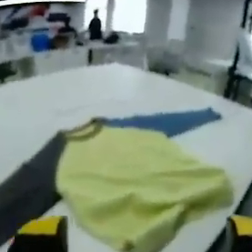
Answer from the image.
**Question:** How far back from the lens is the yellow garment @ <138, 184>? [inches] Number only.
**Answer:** 14.1

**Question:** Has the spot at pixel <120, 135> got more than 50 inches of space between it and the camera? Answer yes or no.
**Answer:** No.

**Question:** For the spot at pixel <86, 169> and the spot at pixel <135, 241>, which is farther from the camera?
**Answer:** spot at pixel <86, 169>

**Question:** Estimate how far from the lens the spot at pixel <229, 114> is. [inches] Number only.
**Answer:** 28.2

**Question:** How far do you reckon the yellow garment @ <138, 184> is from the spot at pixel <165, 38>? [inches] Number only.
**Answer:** 176.1

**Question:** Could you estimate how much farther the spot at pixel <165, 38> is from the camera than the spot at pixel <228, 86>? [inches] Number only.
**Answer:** 122.4

